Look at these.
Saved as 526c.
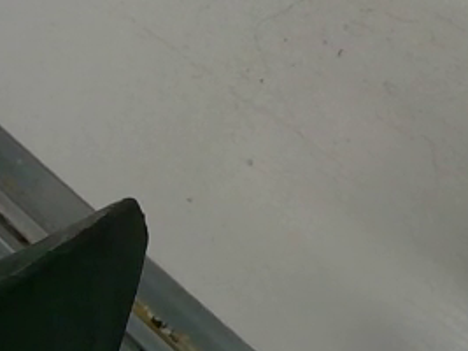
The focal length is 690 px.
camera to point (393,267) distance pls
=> 28.4 cm.
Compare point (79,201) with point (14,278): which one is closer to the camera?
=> Point (14,278).
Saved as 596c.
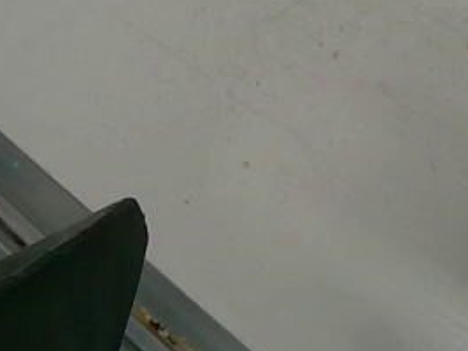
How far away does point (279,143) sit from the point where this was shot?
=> 31.9 cm.
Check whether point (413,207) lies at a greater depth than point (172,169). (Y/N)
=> N.
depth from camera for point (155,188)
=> 35.7 cm.
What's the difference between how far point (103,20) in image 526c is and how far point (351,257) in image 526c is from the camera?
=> 8.8 cm.
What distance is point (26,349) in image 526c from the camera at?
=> 10.3 cm.
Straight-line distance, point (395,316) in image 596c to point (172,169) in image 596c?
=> 13.4 cm.
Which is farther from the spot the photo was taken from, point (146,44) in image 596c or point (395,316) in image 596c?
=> Point (146,44) in image 596c.
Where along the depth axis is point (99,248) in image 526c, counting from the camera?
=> 12.9 cm.
